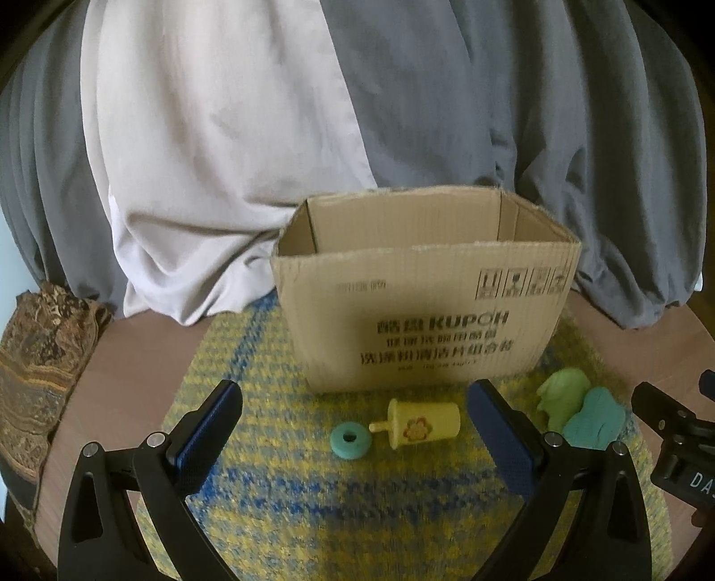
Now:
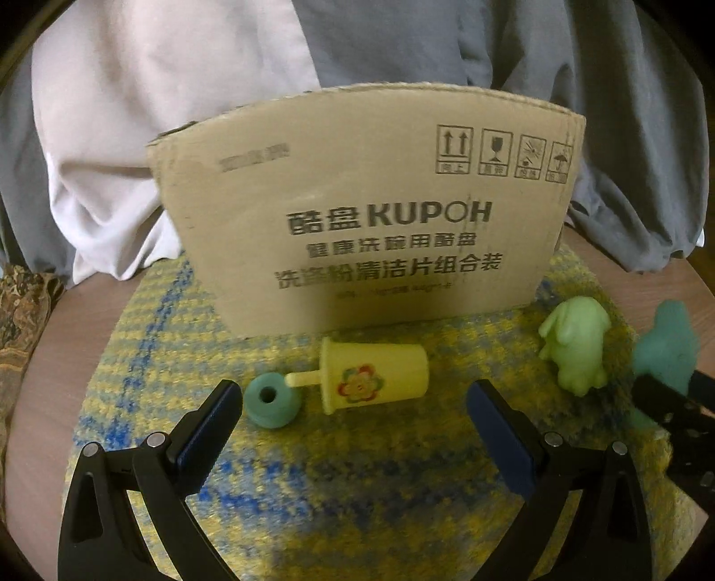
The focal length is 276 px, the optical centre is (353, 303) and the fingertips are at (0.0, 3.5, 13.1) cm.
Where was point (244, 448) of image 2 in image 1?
[329, 473]
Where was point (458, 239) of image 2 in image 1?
[484, 334]
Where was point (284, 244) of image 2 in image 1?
[371, 337]
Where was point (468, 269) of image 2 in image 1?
[490, 351]
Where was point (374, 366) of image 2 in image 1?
[426, 418]
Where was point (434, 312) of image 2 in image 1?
[463, 377]
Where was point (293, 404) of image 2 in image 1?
[367, 443]
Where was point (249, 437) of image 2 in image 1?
[332, 466]
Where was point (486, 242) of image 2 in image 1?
[503, 335]
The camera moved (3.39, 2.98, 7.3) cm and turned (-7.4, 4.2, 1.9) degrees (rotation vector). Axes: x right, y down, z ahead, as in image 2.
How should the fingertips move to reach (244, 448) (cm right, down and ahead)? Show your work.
In image 1: (329, 473)
Lens distortion: too large to triangulate
Depth ≈ 13.9 cm
Right of the camera ≈ -6.6 cm
Down from the camera ≈ 8.7 cm
From the fingertips = (right, down, depth) − fingertips = (-6.6, 8.7, 13.9) − (0.0, 3.5, 13.1) = (-6.6, 5.2, 0.8) cm
Between the fingers? no
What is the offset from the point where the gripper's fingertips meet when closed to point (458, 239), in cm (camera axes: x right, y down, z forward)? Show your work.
In image 1: (484, 334)
Lens distortion: too large to triangulate
Depth ≈ 13.9 cm
Right of the camera ≈ 5.7 cm
Down from the camera ≈ -3.4 cm
From the fingertips = (right, down, depth) − fingertips = (5.7, -3.4, 13.9) − (0.0, 3.5, 13.1) = (5.7, -6.9, 0.8) cm
Between the fingers? no
